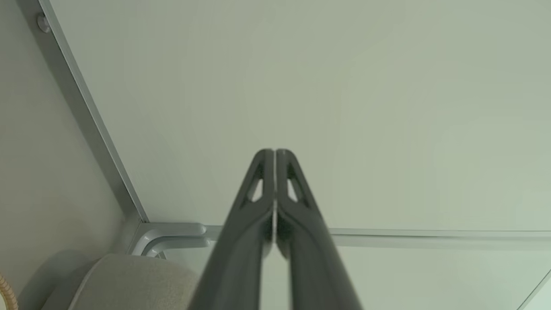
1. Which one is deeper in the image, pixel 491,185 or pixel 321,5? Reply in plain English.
My answer is pixel 491,185.
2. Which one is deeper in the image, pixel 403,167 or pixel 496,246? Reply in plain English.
My answer is pixel 496,246.
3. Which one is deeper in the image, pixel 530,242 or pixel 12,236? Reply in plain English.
My answer is pixel 530,242.
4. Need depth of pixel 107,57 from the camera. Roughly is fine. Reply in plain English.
58 cm.
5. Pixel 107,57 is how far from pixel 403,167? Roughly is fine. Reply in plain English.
Roughly 64 cm in a straight line.
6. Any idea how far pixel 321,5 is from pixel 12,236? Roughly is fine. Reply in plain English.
65 cm
